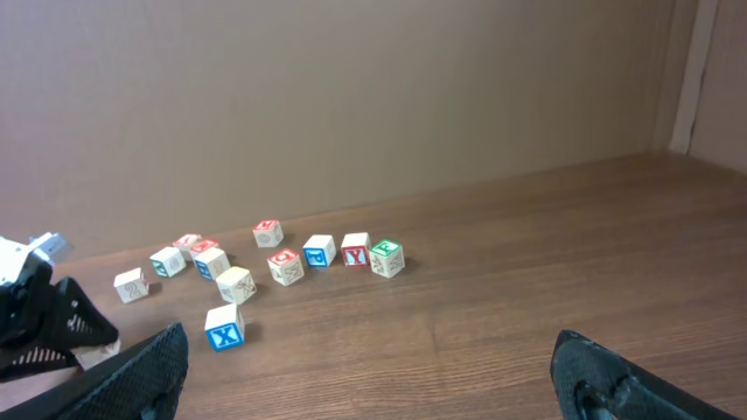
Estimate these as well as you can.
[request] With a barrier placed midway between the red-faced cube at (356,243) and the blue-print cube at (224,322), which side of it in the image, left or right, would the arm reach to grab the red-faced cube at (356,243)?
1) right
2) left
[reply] 1)
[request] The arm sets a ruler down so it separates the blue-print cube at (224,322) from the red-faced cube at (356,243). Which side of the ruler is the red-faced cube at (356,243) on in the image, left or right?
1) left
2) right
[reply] 2)
